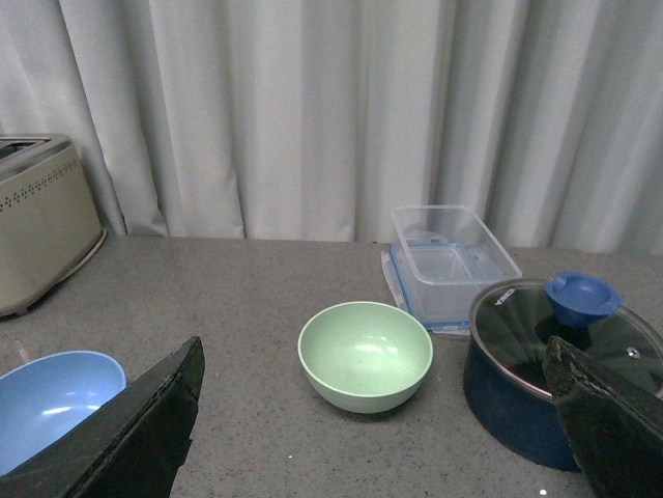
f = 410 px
Query: does the camera sit more than 100 centimetres from the spot at (281, 210)
Format: JSON
Result: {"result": false}
Query: Which of the spot at (258, 448) and the spot at (365, 186) is the camera farther from? Format: JSON
Result: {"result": "spot at (365, 186)"}
Query: distance from camera to the spot at (355, 143)? [centimetres] Format: JSON
Result: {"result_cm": 62.6}
